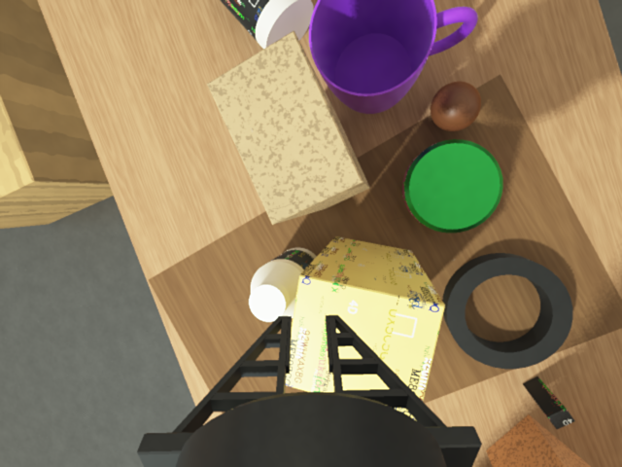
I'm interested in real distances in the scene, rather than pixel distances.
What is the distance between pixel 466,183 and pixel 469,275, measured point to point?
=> About 8.8 centimeters
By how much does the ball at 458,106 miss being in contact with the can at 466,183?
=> About 0.9 centimeters
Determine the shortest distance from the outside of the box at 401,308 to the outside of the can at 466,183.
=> About 3.0 centimeters
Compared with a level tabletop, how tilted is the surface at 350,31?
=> About 82°
